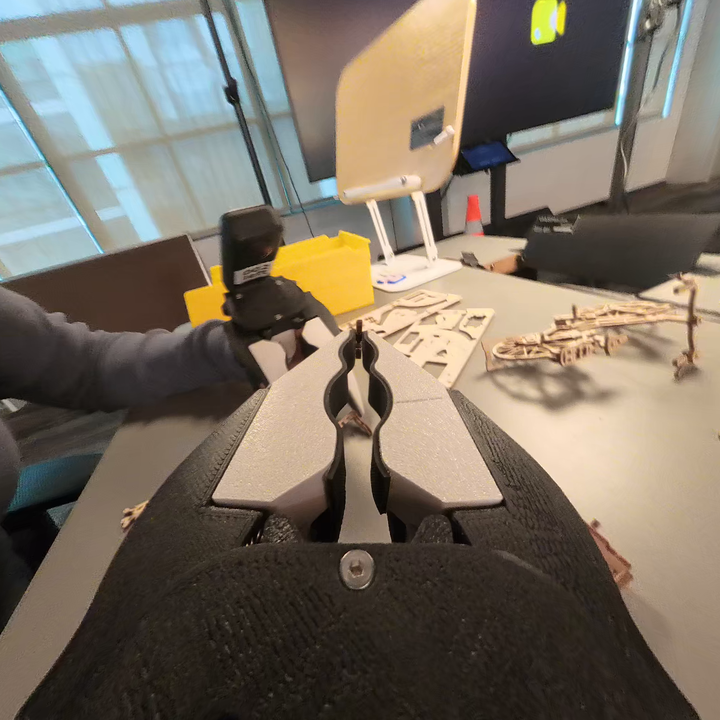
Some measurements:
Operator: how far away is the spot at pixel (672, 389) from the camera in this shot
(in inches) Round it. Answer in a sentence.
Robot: The z-distance from the camera to the spot at pixel (672, 389) is 9in.
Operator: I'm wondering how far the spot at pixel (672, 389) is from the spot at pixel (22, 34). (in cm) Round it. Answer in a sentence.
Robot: The vector from the spot at pixel (22, 34) to the spot at pixel (672, 389) has a length of 346cm.
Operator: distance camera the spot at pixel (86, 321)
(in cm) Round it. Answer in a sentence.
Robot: Looking through the camera, the spot at pixel (86, 321) is about 236cm away.
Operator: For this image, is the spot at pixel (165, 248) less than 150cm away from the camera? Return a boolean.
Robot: False
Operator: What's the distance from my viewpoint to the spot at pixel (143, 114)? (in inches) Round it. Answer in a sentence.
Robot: Along the camera's viewing axis, the spot at pixel (143, 114) is 85in out.
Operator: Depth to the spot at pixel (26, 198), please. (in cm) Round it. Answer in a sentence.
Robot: The estimated depth of the spot at pixel (26, 198) from the camera is 215cm.
